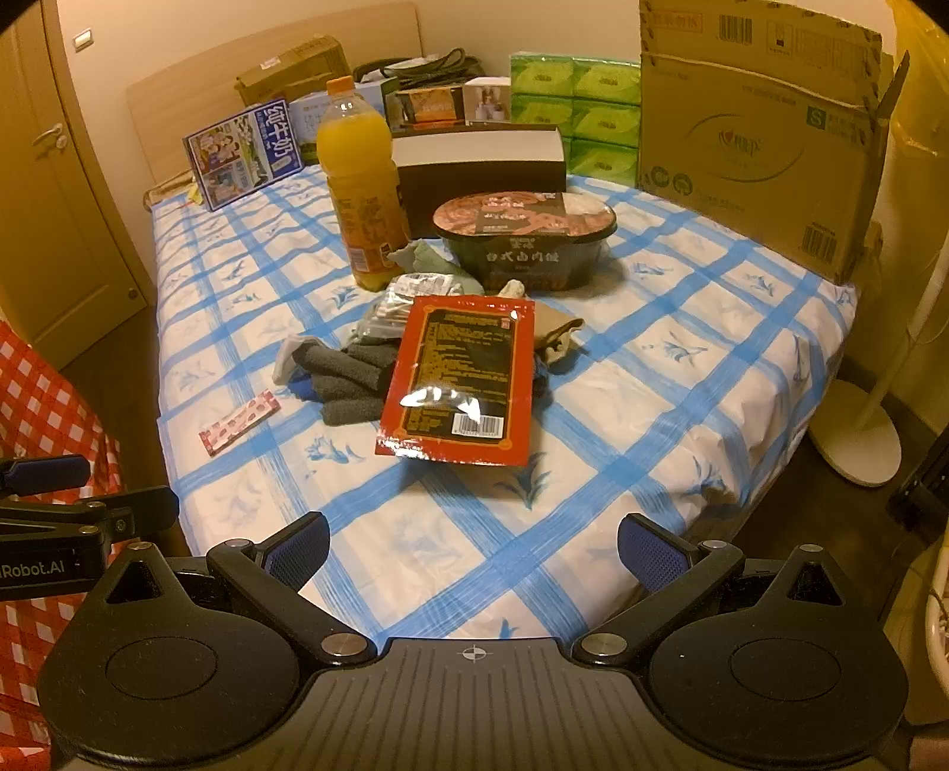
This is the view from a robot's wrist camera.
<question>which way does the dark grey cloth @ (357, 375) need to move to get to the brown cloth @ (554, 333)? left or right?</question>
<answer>Right.</answer>
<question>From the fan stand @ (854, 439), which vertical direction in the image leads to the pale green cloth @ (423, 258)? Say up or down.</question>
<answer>Up.</answer>
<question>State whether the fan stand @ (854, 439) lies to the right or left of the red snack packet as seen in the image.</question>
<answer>Right.</answer>
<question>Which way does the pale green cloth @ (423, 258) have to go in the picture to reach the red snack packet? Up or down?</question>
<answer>Down.</answer>
